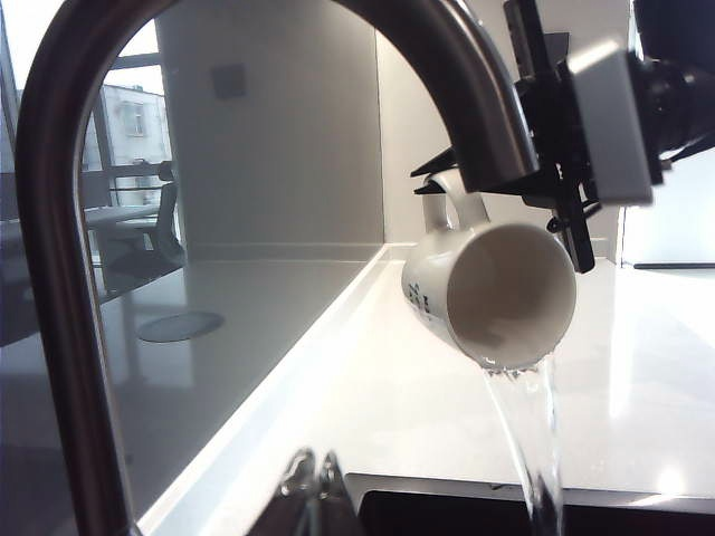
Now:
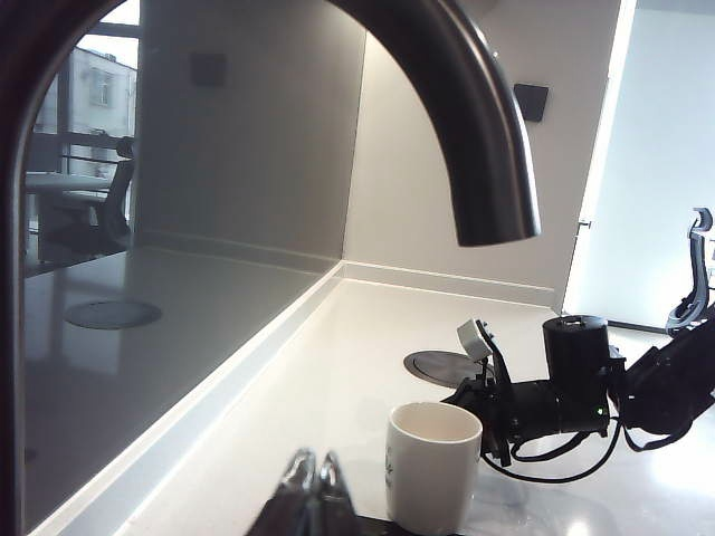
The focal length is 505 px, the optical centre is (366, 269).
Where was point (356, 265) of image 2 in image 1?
[401, 246]
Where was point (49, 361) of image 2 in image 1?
[132, 376]
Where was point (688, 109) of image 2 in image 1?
out of view
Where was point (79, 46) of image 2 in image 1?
[109, 81]
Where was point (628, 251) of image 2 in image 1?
[683, 186]
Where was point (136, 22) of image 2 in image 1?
[156, 50]
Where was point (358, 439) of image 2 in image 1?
[427, 412]
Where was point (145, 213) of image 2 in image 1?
[193, 230]
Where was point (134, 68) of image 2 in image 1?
[161, 94]
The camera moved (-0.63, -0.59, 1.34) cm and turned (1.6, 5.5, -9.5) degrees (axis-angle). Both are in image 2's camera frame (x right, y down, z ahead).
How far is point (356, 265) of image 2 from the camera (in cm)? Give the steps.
Same point in image 1: (401, 246)
Lens distortion: small
With the camera's turn undone = (401, 246) rotated by (-1.6, -5.5, 9.5) degrees = (355, 262)
Disparity in y = 262 - 265 = -3 px, too small to triangulate
Depth by eye ≈ 138.3 cm
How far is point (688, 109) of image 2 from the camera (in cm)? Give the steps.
Same point in image 1: out of view, so can't triangulate
Depth by eye ≈ 330.3 cm
